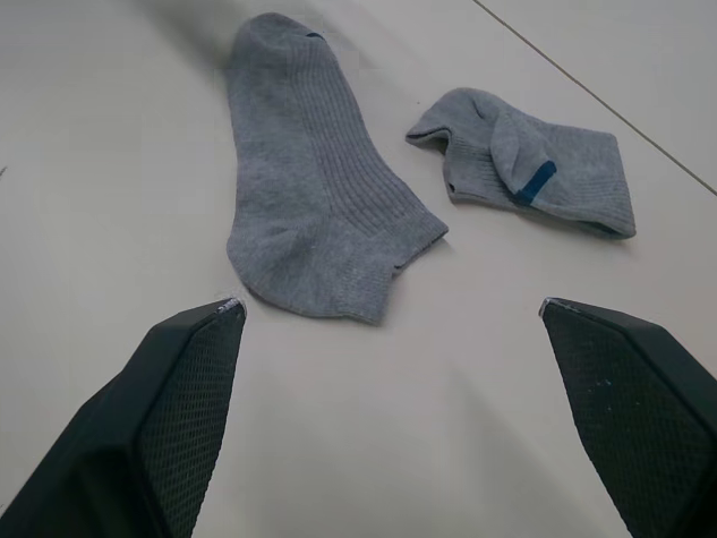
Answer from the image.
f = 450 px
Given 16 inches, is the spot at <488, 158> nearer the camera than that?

yes

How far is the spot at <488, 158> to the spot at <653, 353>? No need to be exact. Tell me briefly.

From the spot at <488, 158> to the spot at <653, 353> it is 7 inches.

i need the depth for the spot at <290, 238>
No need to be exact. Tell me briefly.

Seen from the camera, the spot at <290, 238> lies at a depth of 8 inches.

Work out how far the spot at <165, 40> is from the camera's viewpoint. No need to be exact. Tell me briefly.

In camera coordinates, the spot at <165, 40> has a depth of 10 inches.

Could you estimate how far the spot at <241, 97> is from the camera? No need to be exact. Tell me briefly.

The spot at <241, 97> appears at a camera distance of 9 inches.

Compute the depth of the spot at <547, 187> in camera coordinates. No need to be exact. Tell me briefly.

The spot at <547, 187> appears at a camera distance of 9 inches.

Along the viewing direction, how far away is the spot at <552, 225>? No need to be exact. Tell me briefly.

The spot at <552, 225> appears at a camera distance of 9 inches.

